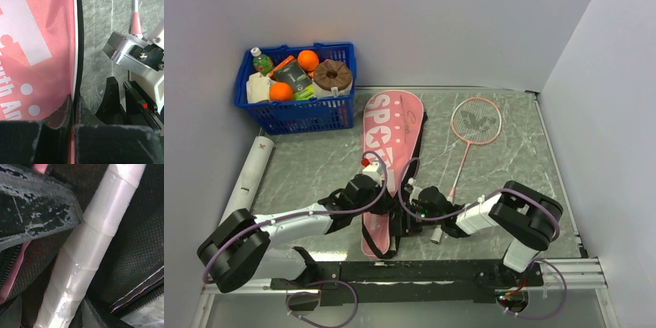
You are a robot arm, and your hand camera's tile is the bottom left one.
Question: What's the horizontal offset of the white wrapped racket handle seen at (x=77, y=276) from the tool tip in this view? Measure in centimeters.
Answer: Right by 1.6 cm

